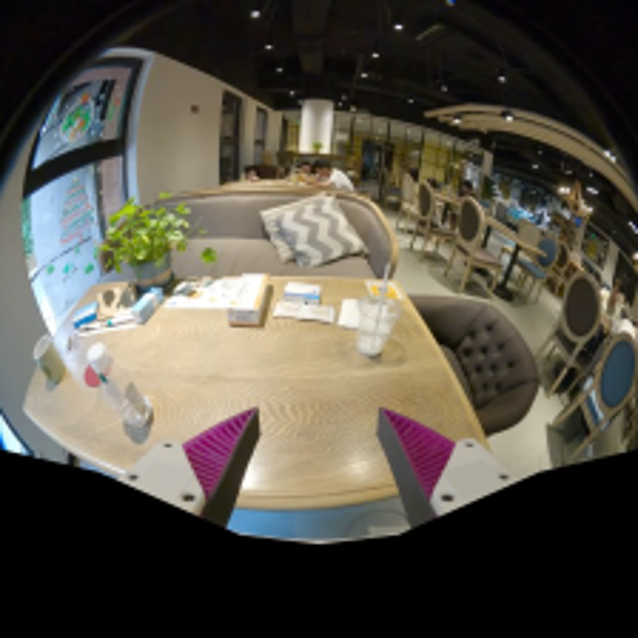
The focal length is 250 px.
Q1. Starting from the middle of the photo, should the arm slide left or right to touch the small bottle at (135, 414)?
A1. left

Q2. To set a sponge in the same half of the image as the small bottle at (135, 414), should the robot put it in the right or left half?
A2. left

